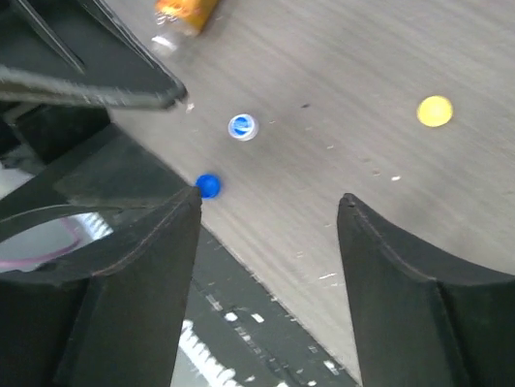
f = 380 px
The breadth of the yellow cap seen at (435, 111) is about 4 cm.
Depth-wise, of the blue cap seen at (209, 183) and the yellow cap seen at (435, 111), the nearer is the yellow cap.
